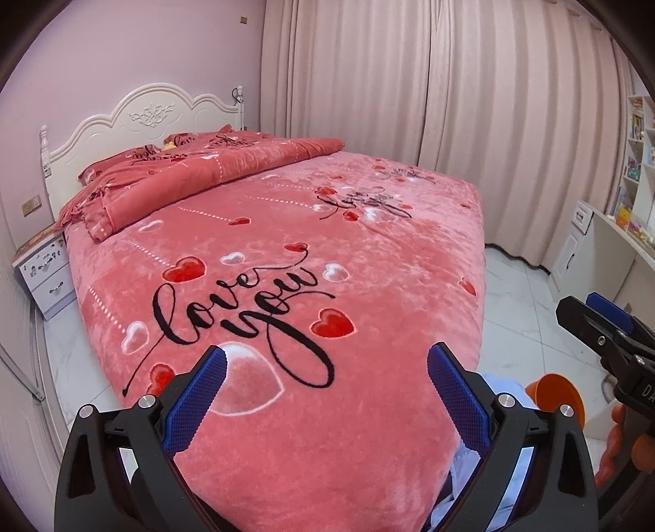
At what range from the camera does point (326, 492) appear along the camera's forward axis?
16.3 centimetres

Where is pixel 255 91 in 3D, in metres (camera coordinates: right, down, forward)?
(-0.700, -1.913, 1.940)

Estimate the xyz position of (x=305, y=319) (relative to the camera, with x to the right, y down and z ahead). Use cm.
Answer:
(-2.7, 5.2, 34.5)

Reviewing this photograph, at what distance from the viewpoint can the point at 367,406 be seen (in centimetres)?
23.8

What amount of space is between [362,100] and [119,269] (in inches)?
77.57

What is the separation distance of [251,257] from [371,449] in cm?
38.7

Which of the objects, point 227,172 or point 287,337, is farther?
point 227,172

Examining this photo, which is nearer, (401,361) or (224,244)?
(401,361)

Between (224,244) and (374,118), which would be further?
(374,118)

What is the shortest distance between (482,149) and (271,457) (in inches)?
78.28

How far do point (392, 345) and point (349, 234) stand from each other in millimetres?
319

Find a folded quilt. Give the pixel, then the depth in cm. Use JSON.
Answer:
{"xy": [197, 180], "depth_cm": 79.0}

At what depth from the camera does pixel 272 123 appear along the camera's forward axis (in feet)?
6.767

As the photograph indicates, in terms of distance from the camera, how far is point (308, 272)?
0.434m

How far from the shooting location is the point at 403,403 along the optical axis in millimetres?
242

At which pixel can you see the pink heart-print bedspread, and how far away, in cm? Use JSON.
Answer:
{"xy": [287, 254], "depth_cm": 48.1}

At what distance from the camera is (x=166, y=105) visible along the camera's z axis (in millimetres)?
1305

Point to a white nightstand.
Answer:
(45, 274)

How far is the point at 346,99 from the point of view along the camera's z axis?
1.644 m

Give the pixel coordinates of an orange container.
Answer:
(557, 393)

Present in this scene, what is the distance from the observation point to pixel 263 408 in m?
0.228
